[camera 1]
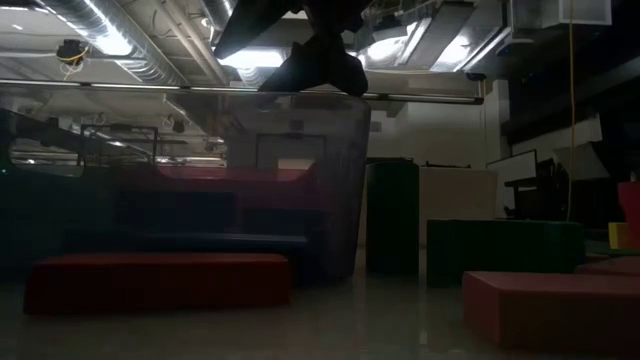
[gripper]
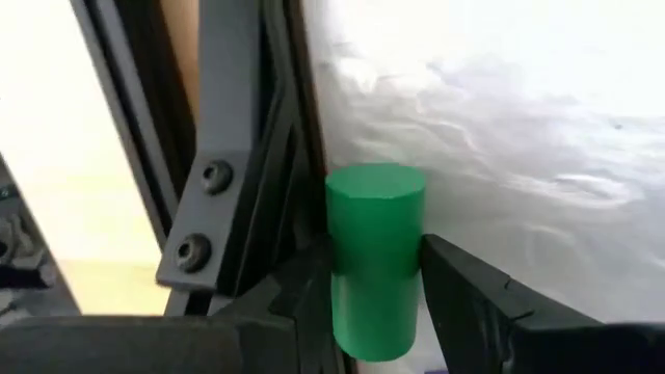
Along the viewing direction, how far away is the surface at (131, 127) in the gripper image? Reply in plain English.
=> It's about 12.5 cm away.
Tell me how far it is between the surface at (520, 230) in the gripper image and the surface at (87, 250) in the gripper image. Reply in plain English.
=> It's about 21.4 cm.
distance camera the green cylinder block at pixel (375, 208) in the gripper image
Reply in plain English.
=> That's 9.2 cm.
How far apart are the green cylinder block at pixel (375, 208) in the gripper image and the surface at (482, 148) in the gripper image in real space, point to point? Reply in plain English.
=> My estimate is 4.2 cm.
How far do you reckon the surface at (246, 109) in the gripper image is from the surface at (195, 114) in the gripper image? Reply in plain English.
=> Somewhere around 6.0 cm.
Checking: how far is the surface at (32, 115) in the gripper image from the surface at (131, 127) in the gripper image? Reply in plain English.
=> About 8.7 cm apart.
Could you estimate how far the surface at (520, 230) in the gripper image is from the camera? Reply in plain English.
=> About 11.1 cm from the camera.
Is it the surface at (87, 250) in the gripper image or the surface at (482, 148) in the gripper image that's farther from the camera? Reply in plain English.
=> The surface at (87, 250) in the gripper image, I'd say.
